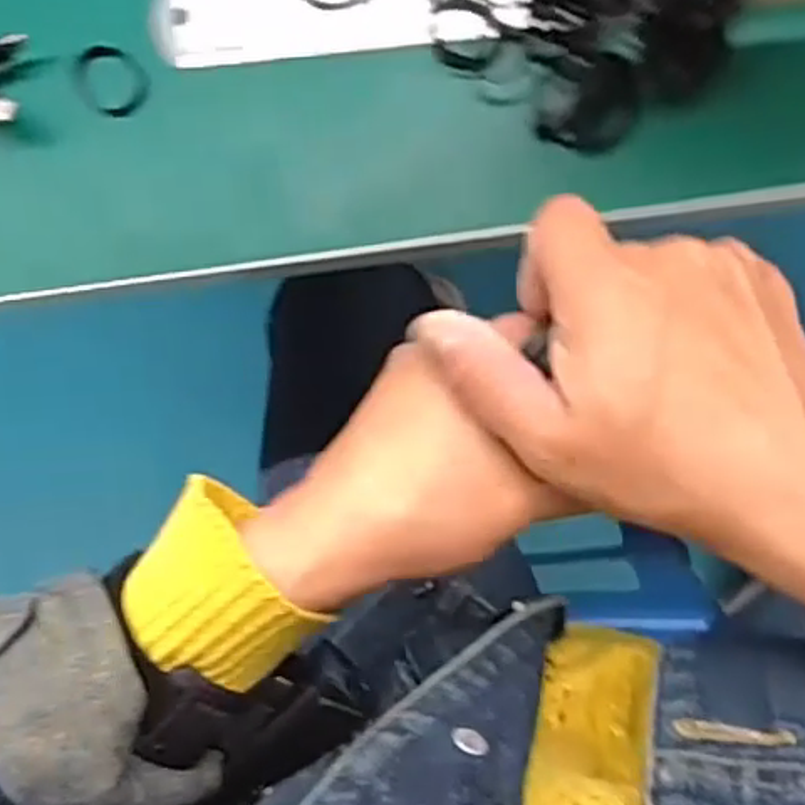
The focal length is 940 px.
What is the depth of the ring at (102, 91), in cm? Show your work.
Endpoints: (75, 82), (149, 82)
Real size ≈ 2.8 cm
Size in the image = 149 − 75 = 74 px
Depth = focal length × real size / size in the image = 940 × 2.8 / 74 = 35.6 cm
